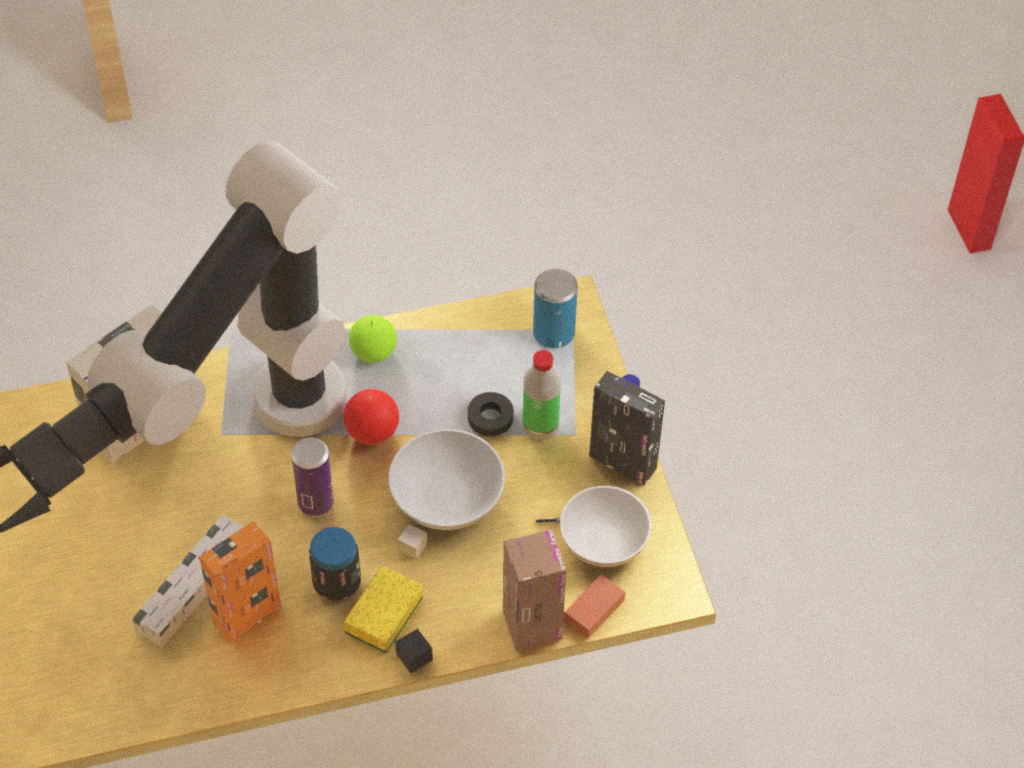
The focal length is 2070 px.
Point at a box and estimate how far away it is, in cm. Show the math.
Location: (240, 581)
Edge pixels: (209, 602), (273, 560)
Size in the image = sqrt((273 - 209)**2 + (602 - 560)**2) = 77 px
True size ~ 10.6 cm
Depth = focal length * true size / size in the image = 2070 * 10.6 / 77 = 285.0 cm
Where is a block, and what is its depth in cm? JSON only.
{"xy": [414, 650], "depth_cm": 284.7}
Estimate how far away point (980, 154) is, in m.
3.962
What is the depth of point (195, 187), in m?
4.200
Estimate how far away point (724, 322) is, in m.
4.010
